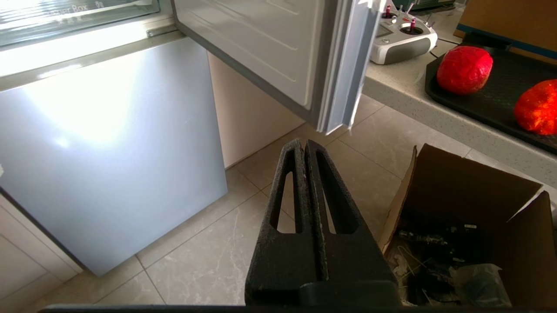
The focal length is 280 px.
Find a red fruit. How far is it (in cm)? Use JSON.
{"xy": [467, 63], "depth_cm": 46.1}
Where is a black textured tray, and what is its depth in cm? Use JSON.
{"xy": [519, 72], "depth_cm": 57.6}
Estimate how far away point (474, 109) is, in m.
0.483
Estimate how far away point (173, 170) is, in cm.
102.7
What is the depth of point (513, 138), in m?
0.439
